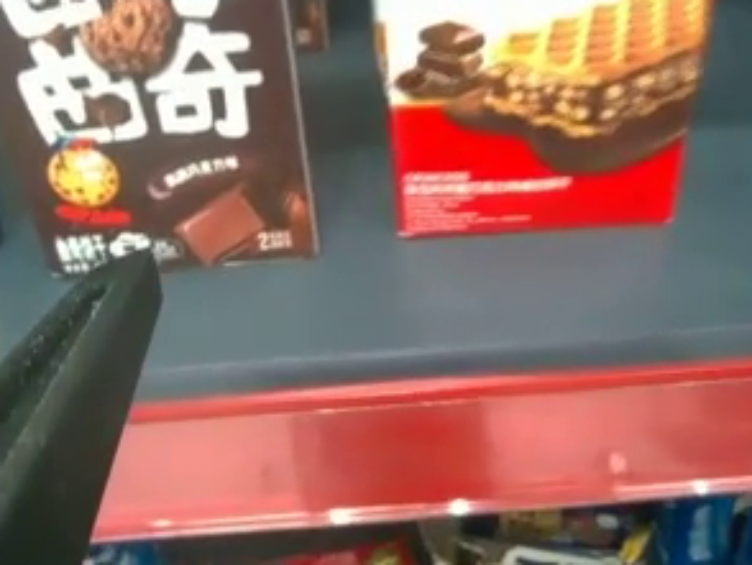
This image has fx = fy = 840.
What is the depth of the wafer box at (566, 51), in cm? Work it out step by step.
True size ~ 10.1 cm
Opposite edges: (379, 51), (707, 51)
Size in the image = 707 - 379 = 328 px
Depth = focal length * true size / size in the image = 840 * 10.1 / 328 = 25.9 cm
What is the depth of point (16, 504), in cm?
8.2
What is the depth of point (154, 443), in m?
0.242
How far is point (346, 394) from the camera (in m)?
0.242
